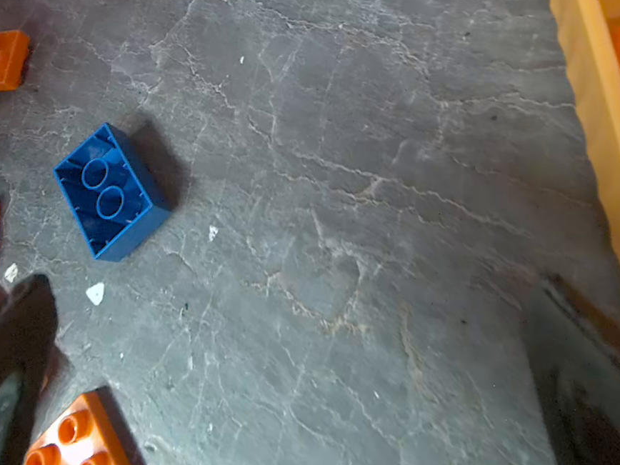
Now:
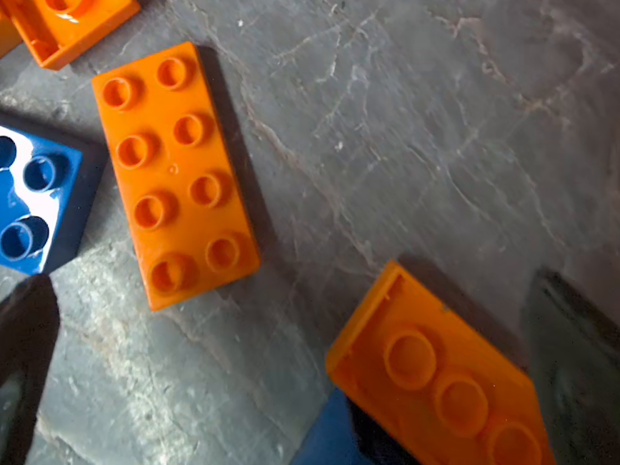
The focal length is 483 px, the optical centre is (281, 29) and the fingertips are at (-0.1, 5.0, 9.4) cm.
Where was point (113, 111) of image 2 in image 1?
out of view
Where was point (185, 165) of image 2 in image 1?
out of view
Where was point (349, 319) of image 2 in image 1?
out of view
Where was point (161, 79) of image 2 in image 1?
[63, 438]
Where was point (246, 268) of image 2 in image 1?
out of view
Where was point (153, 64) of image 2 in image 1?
[56, 427]
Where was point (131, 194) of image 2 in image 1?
out of view
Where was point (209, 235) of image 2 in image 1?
out of view
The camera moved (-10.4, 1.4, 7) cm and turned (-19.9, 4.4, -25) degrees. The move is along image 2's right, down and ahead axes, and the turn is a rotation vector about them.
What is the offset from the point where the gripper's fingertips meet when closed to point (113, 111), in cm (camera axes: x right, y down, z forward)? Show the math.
Same point in image 1: out of view, so can't triangulate
Depth: about 14.0 cm
Right of the camera: about -4.9 cm
Down from the camera: about 2.2 cm
Offset = (right, down, depth) - fingertips = (-4.9, 2.2, 14.0) - (-0.1, 5.0, 9.4) = (-4.8, -2.8, 4.6) cm
If I closed now, would that point be between the fingertips? no
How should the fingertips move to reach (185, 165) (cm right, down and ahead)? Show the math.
Same point in image 1: out of view, so can't triangulate
Depth: about 13.7 cm
Right of the camera: about -2.7 cm
Down from the camera: about 3.6 cm
Offset = (right, down, depth) - fingertips = (-2.7, 3.6, 13.7) - (-0.1, 5.0, 9.4) = (-2.6, -1.4, 4.3) cm
If I closed now, would that point be between the fingertips? no
